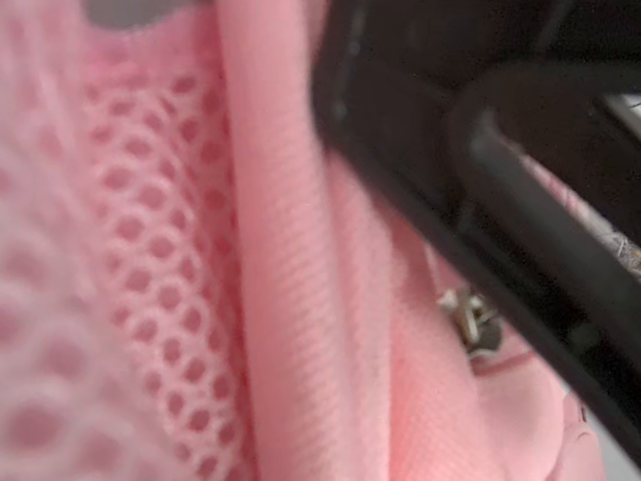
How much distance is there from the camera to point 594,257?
2.63 inches

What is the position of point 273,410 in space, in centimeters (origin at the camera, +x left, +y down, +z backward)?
(0.5, 1.7, -6.5)

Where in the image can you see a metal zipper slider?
(472, 326)

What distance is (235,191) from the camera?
0.07m

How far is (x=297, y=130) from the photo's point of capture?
6.5 cm

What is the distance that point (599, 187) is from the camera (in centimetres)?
9.6

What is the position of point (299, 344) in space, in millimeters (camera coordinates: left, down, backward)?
(2, 10, -64)

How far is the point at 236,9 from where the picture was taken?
0.215 ft

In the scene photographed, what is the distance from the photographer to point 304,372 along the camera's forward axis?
64 millimetres

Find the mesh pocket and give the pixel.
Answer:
[151, 300]

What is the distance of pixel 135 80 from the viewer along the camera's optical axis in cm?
6.3

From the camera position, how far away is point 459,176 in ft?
0.21
